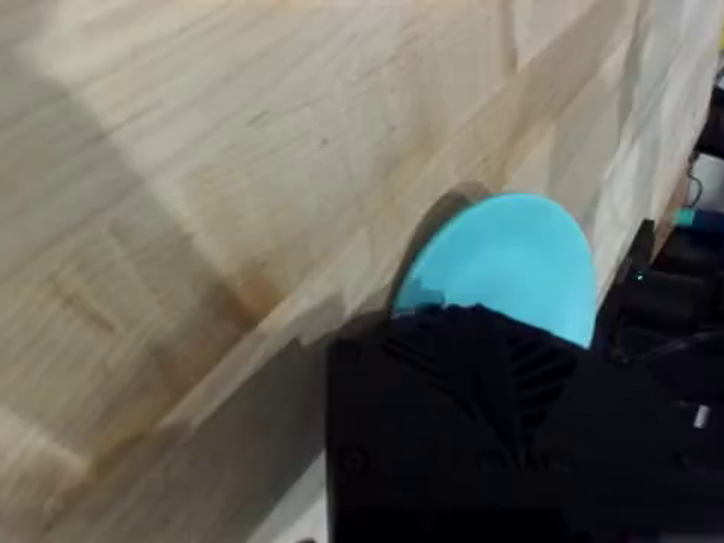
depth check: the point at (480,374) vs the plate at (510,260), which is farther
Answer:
the plate at (510,260)
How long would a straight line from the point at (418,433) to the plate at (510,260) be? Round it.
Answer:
around 11 centimetres
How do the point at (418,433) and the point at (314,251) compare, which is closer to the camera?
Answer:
the point at (418,433)
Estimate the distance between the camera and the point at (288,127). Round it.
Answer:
around 14 centimetres
